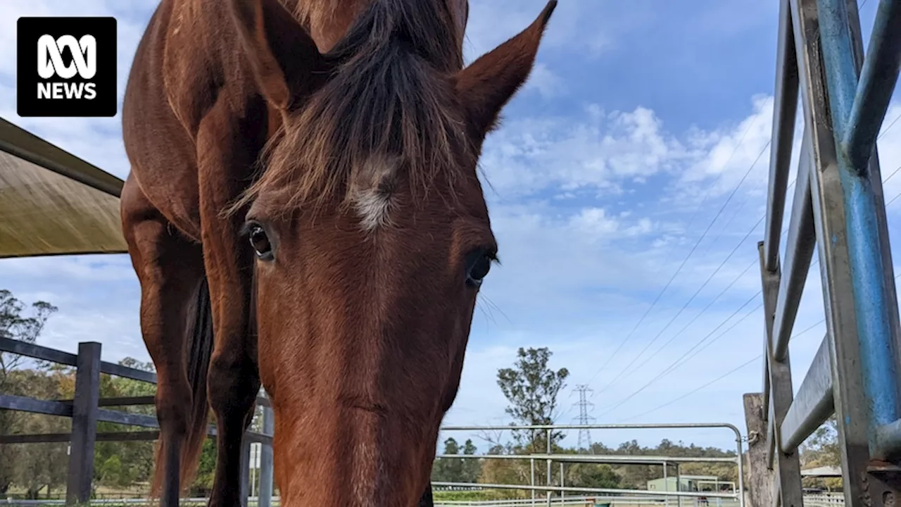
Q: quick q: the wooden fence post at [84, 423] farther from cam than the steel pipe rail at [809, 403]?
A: yes
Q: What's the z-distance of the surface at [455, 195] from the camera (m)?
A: Looks like 1.91 m.
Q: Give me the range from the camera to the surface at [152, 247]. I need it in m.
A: Depth: 3.16 m.
